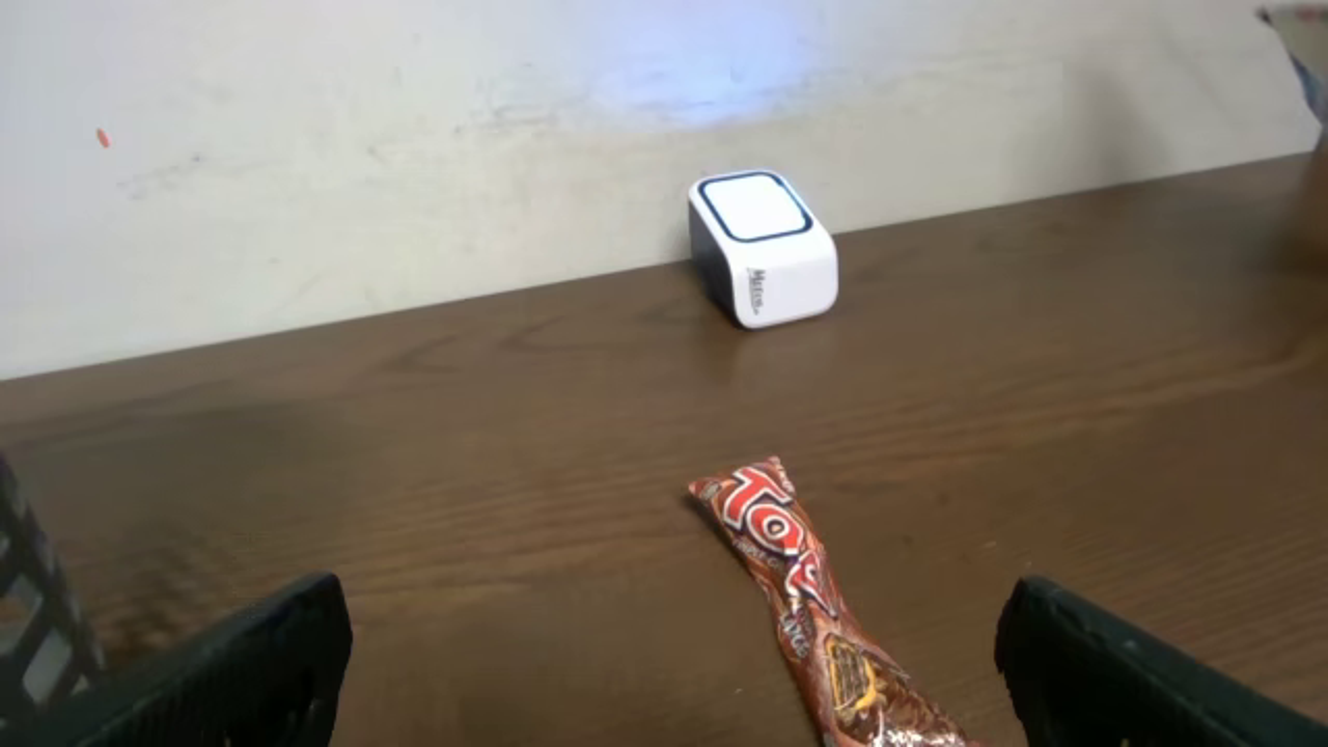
**Report the vector from the camera to the red wrapper as three numbers in m, with axes x forward, y left, z up.**
[0.235, -0.068, -0.115]

**Estimate the offset from the camera to the white barcode scanner in m, expressed along x forward, y left, z up.**
[0.496, -0.068, 0.095]

